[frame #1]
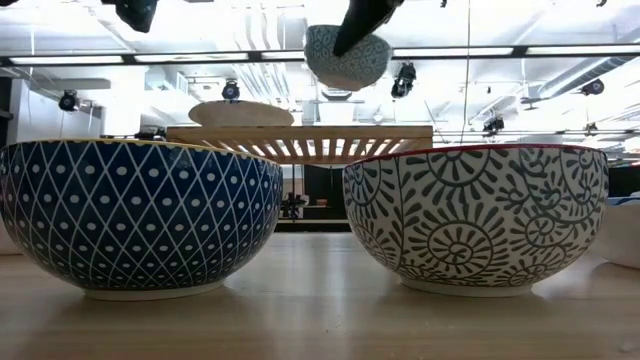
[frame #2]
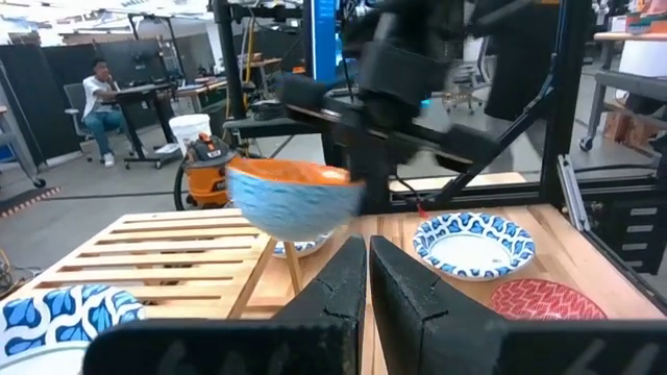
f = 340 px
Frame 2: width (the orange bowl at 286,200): 10.6 cm.
